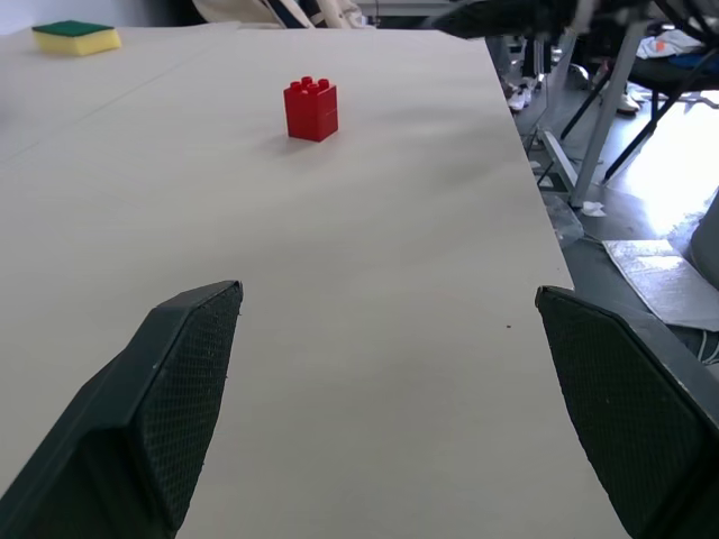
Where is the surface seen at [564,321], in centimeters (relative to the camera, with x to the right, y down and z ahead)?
(4.1, 1.0, 8.8)

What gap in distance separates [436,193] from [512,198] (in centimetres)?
4.9

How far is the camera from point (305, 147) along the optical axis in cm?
35.8

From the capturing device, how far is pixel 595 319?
7.8 cm

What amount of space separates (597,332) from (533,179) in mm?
250

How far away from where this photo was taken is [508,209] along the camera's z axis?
0.274 metres

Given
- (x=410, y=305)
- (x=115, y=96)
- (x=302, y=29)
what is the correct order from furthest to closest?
(x=302, y=29) > (x=115, y=96) > (x=410, y=305)

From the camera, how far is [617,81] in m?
1.199

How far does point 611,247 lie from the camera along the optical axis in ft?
4.222

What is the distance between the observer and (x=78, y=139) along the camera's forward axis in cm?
38.8

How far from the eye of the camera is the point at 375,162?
0.332 m

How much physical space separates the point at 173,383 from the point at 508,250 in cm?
20.8

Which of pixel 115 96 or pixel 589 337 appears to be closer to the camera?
pixel 589 337

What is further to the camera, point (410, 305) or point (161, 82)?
point (161, 82)

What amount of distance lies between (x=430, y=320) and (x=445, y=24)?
273 millimetres

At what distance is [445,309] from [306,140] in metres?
0.223

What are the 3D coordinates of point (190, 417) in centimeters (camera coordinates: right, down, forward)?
(-2.7, 2.4, 7.1)

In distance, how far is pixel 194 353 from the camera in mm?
73

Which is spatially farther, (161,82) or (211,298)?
(161,82)

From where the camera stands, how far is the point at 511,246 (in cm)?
24.3

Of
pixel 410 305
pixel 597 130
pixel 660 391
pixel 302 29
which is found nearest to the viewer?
pixel 660 391

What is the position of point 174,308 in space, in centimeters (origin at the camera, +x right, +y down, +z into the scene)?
(-3.2, 0.7, 7.7)

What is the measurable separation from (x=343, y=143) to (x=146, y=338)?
0.315 m
